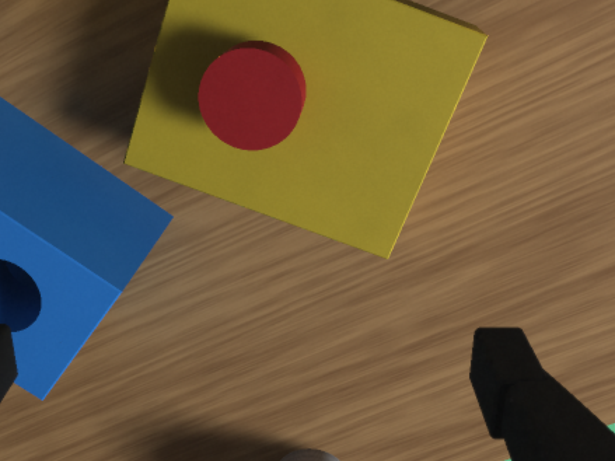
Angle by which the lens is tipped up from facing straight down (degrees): 24°
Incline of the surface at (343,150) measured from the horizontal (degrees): 0°
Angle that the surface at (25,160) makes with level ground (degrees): 90°
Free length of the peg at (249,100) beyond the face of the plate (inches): 0.6 inches
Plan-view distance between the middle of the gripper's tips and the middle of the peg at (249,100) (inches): 1.0 inches
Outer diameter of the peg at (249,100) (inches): 1.2 inches
